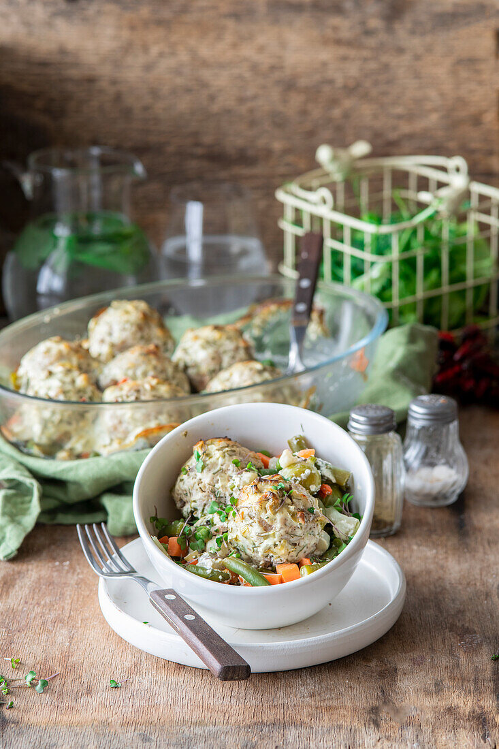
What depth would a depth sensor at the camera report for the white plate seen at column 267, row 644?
I'd estimate 0.671 m.
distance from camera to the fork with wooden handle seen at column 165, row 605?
Maybe 0.662 m.
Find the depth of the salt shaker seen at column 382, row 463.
Roughly 0.818 m.
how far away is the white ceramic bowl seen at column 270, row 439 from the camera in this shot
0.762 m.
